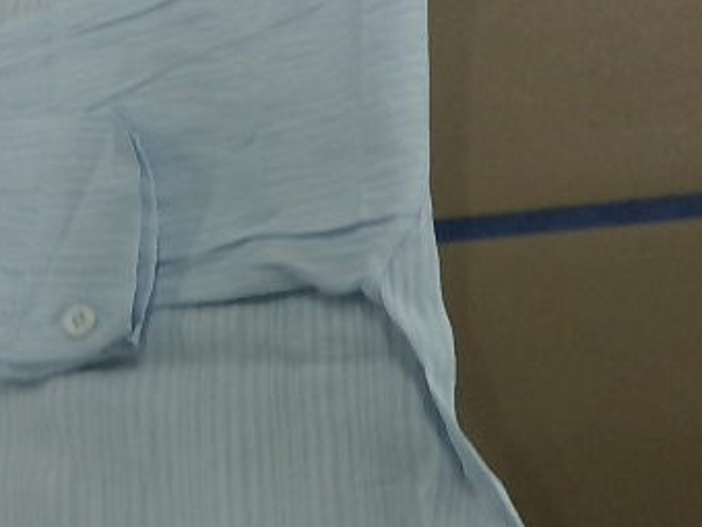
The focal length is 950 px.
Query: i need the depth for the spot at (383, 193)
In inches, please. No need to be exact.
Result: 14 in
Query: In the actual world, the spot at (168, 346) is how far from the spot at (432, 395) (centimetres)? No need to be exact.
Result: 11 cm
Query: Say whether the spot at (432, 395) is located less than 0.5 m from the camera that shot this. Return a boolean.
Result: True
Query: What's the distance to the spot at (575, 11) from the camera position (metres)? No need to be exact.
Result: 0.38 m
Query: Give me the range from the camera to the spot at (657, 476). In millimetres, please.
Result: 321 mm
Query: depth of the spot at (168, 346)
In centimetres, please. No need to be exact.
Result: 37 cm
